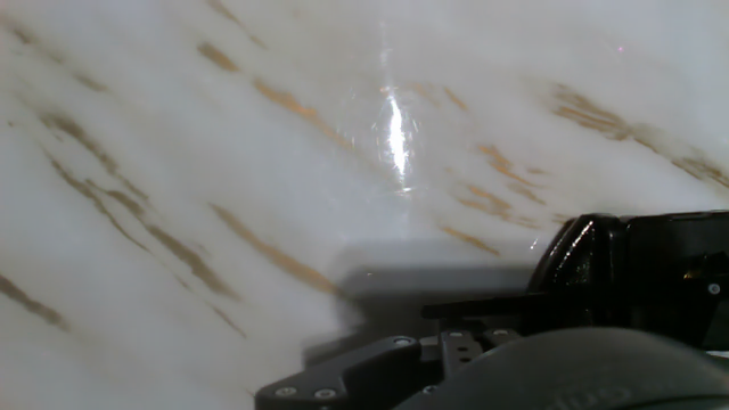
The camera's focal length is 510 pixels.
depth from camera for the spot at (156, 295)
23.1 cm

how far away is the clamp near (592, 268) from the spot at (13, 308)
25.2 cm

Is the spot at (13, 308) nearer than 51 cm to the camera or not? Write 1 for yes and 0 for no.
1

